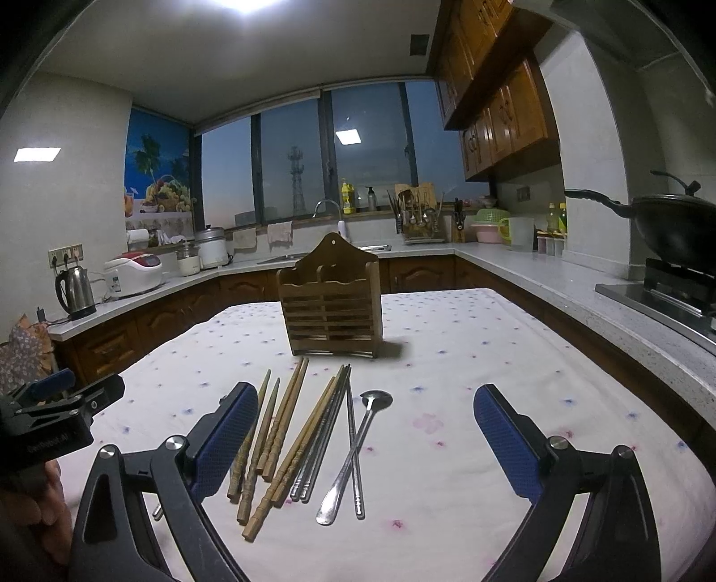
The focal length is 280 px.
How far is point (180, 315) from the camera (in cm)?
122.8
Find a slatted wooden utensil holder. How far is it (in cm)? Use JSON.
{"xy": [329, 296], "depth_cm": 39.6}
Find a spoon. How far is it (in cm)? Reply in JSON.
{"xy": [376, 401], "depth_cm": 29.6}
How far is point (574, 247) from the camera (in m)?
0.736
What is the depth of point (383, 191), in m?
2.001
